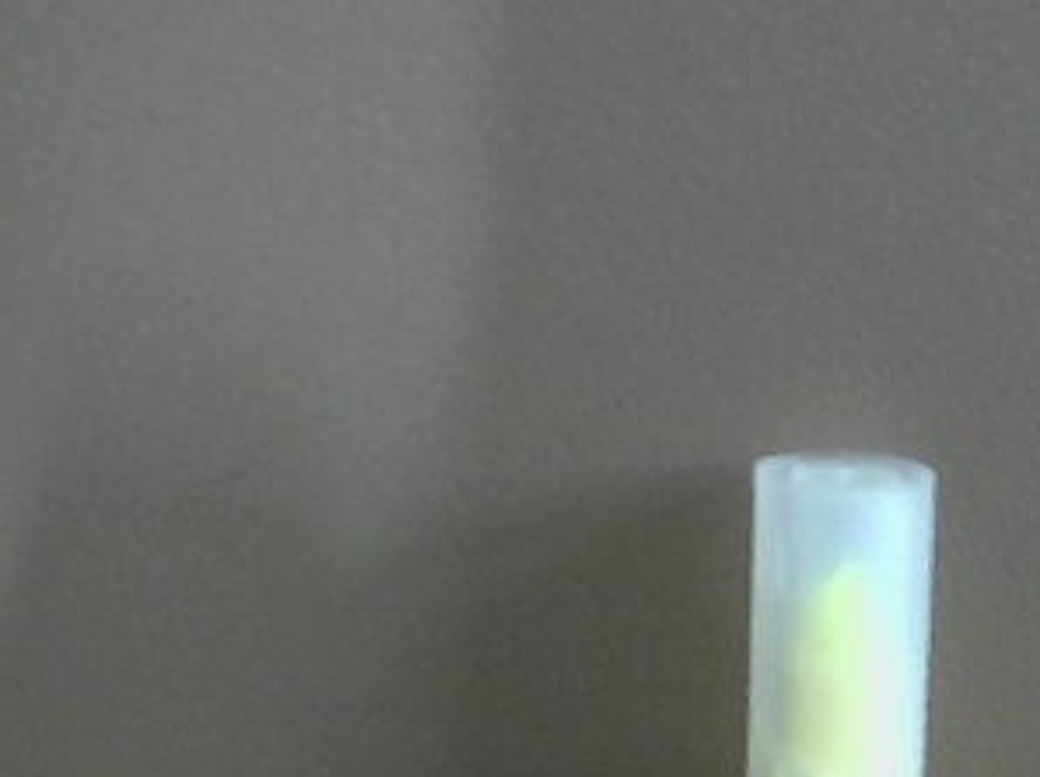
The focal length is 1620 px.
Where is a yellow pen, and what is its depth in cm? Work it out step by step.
Pixel: (842, 519)
Opposite edges: (749, 768), (921, 773)
Size in the image = √((921 − 749)² + (773 − 768)²) = 172 px
True size ≈ 1.5 cm
Distance = focal length × true size / size in the image = 1620 × 1.5 / 172 = 14.1 cm
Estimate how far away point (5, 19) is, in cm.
14.5
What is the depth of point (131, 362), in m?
0.148
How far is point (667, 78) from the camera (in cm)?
14.6
